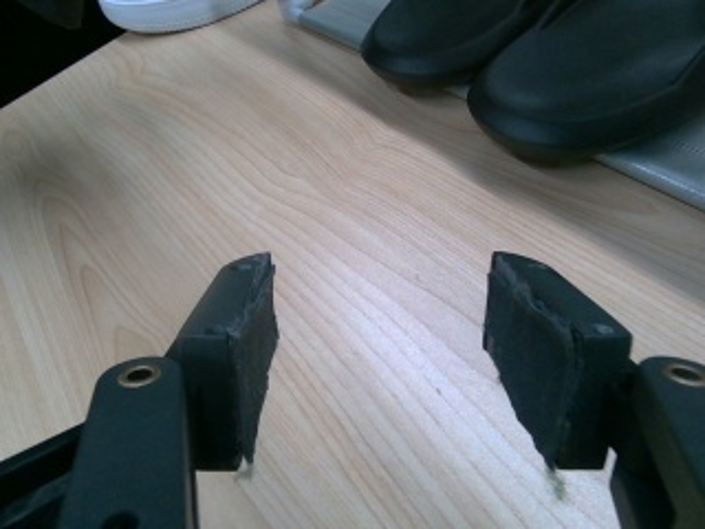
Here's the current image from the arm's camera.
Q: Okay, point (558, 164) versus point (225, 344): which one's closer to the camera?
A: point (225, 344)
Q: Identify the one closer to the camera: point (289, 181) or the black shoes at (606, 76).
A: black shoes at (606, 76)
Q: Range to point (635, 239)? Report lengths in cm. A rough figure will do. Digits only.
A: 21
